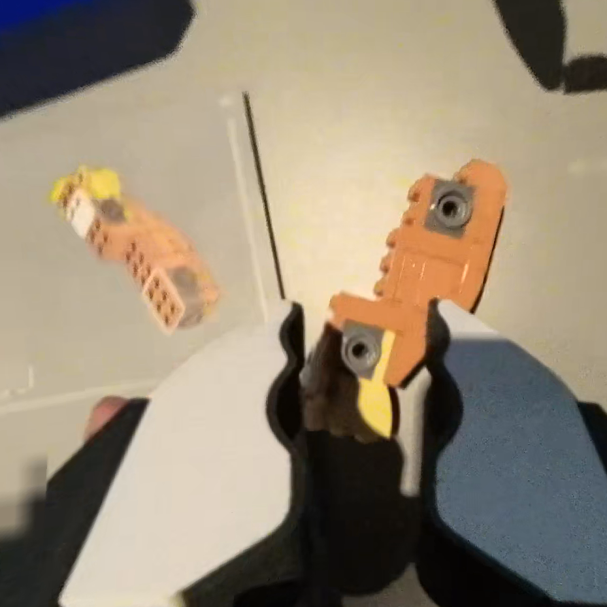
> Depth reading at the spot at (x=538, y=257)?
170 mm
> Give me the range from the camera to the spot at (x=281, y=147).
190 mm
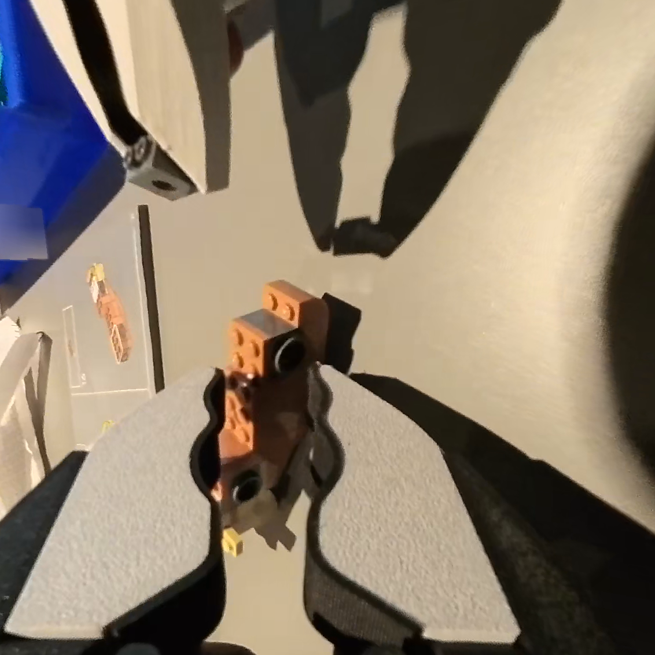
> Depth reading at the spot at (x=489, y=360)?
126 mm
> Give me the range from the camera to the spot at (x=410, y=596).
63 mm
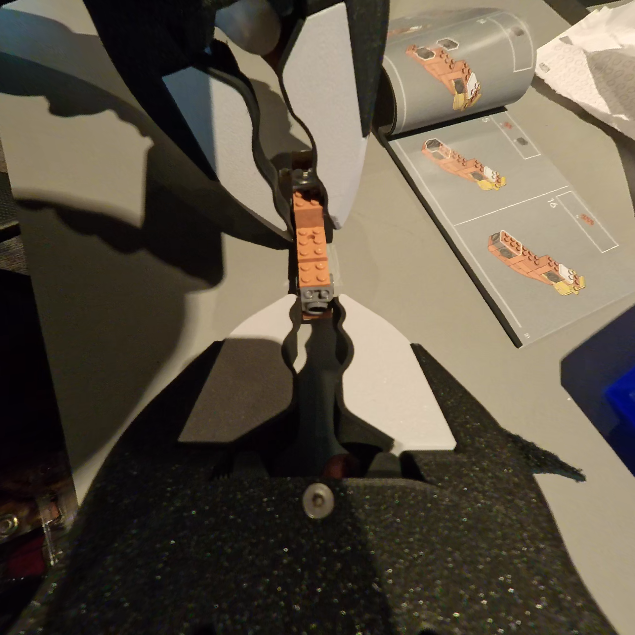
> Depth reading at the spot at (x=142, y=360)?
147 mm
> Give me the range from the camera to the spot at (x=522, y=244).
193 mm
